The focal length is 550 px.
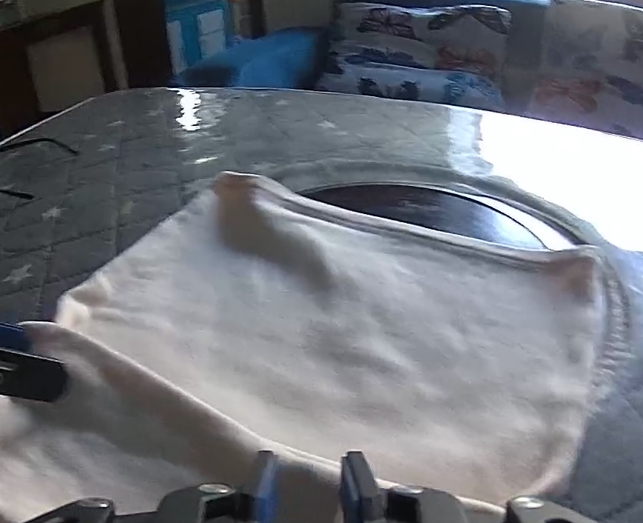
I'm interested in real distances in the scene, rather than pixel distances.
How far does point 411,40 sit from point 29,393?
1.764 meters

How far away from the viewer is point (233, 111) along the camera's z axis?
2.027ft

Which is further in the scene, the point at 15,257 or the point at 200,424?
the point at 15,257

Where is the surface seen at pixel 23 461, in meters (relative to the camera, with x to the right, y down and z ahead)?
(-0.122, 0.078, 0.188)

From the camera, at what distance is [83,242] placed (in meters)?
0.377

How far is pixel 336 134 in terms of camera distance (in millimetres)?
524

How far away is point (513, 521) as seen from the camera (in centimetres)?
7.8

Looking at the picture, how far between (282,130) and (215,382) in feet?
1.159

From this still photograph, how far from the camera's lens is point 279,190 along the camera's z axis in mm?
387

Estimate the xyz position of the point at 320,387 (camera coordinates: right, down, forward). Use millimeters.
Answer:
(-1, 56, 240)

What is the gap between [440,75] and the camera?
1669 mm

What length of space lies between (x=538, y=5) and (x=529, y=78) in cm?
25.5

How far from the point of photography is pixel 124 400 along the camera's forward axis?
0.690ft

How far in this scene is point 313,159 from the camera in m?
0.472

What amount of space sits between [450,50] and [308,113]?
1.290 m

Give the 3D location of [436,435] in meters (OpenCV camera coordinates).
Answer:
(0.047, 0.069, 0.210)

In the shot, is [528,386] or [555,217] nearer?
[528,386]

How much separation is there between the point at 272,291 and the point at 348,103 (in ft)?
1.229

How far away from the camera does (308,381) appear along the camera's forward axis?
0.244m

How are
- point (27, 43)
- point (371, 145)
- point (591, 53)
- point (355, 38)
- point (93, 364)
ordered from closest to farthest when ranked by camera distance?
point (93, 364)
point (371, 145)
point (591, 53)
point (355, 38)
point (27, 43)

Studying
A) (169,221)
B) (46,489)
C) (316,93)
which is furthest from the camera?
(316,93)

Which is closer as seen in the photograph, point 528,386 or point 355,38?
point 528,386

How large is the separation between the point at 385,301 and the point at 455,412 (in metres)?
0.084
